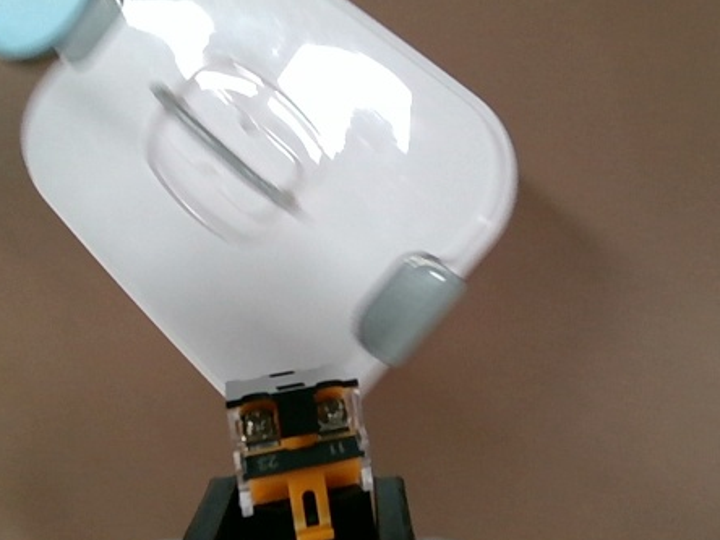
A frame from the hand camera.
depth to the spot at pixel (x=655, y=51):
483 millimeters.
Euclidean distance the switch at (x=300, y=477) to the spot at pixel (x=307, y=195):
263 millimeters.
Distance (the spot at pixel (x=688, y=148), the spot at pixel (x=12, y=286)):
630 millimeters.
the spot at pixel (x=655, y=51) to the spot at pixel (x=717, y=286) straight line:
184 millimeters.
